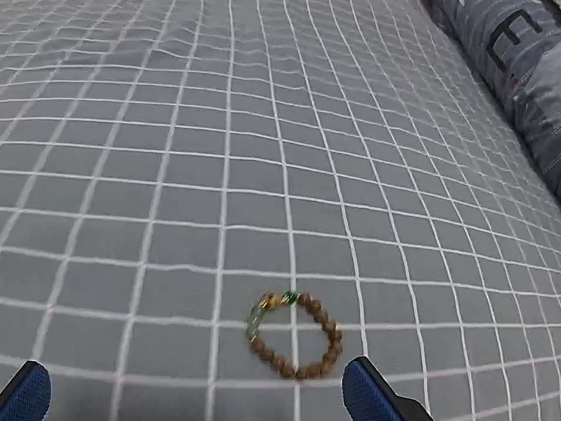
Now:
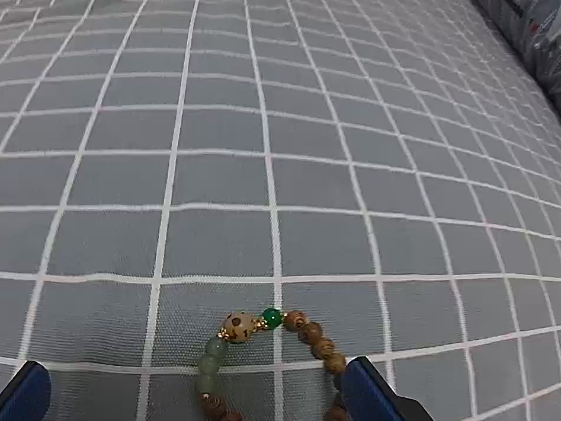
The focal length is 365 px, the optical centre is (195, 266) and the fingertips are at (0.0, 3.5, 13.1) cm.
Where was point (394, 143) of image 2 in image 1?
[375, 189]
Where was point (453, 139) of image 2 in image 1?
[422, 185]
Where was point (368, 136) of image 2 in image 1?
[355, 183]
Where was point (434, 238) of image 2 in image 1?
[399, 256]
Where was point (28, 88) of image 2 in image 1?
[110, 127]
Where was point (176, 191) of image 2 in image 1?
[228, 219]
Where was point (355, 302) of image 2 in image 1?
[342, 293]
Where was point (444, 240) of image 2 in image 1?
[405, 258]
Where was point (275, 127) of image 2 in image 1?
[291, 176]
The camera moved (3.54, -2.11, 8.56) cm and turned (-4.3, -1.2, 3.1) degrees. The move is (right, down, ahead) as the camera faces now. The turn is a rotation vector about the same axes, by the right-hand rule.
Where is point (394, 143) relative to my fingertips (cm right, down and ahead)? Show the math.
Match in image 1: (375, 189)
Lens distortion: too large to triangulate
Depth by eye ≈ 20.3 cm
Right of the camera ≈ 12.9 cm
Down from the camera ≈ -8.0 cm
From the fingertips = (right, down, depth) − fingertips = (12.9, -8.0, 20.3) − (0.0, 3.5, 13.1) = (12.9, -11.5, 7.2) cm
Would the fingertips close on that exact spot? no
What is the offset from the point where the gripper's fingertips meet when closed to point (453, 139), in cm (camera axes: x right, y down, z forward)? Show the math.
Match in image 1: (422, 185)
Lens distortion: too large to triangulate
Depth by eye ≈ 21.7 cm
Right of the camera ≈ 19.9 cm
Down from the camera ≈ -9.8 cm
From the fingertips = (right, down, depth) − fingertips = (19.9, -9.8, 21.7) − (0.0, 3.5, 13.1) = (19.9, -13.3, 8.6) cm
Would the fingertips close on that exact spot? no
